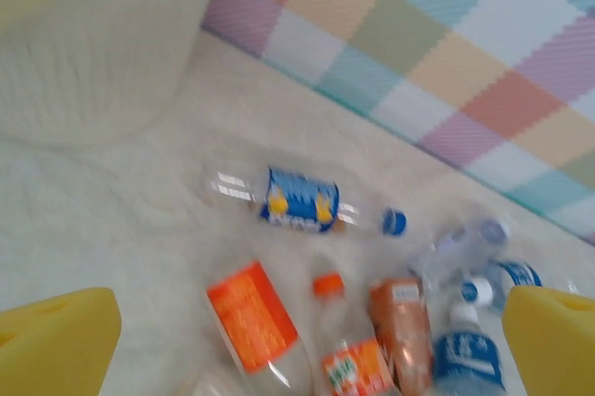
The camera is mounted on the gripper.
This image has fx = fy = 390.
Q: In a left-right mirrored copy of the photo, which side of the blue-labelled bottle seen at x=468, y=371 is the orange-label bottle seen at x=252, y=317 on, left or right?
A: Right.
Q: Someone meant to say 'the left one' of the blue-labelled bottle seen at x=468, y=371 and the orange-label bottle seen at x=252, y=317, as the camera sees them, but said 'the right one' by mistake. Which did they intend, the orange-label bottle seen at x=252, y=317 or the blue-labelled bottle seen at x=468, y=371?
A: The orange-label bottle.
